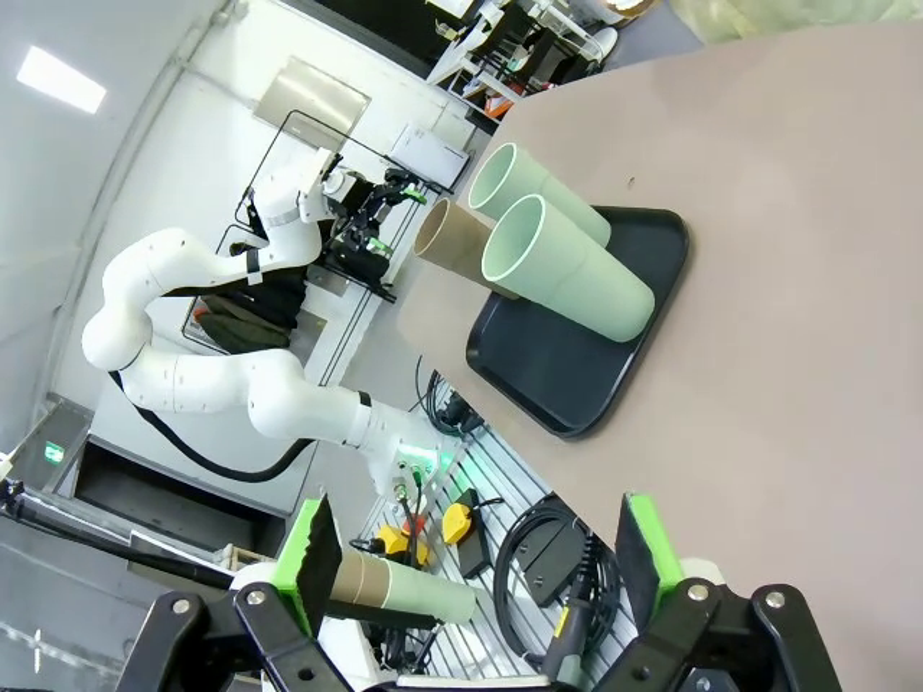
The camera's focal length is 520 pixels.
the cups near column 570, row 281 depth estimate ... 0.44m
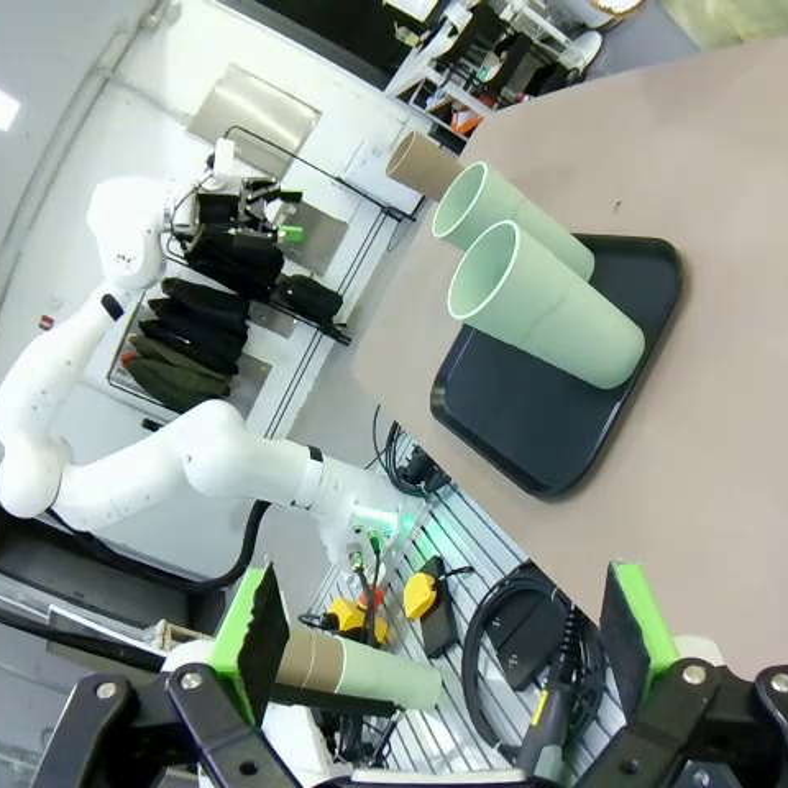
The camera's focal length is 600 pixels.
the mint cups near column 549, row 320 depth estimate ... 0.44m
